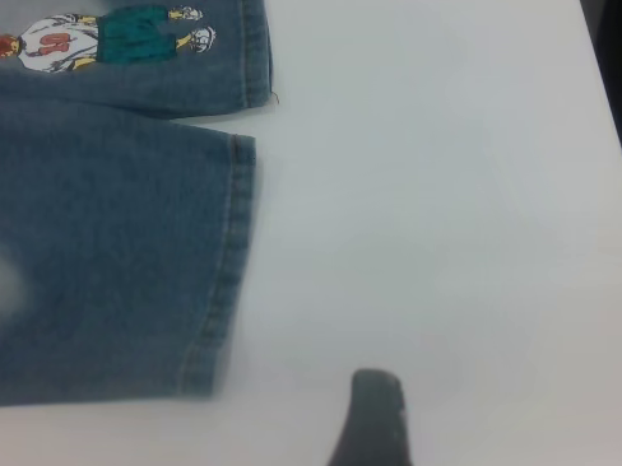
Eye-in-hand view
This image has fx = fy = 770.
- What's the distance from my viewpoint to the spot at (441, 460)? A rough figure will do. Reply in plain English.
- Looks like 40cm.
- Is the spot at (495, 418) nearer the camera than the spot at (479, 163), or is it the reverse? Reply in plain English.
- The spot at (495, 418) is nearer the lens.
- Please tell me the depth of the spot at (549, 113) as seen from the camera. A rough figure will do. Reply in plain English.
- 51cm from the camera.
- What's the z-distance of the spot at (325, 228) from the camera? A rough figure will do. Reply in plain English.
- The spot at (325, 228) sits about 47cm away.
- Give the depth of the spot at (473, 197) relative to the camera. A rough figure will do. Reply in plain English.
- Its depth is about 48cm.
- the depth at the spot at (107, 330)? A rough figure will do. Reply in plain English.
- That's 44cm.
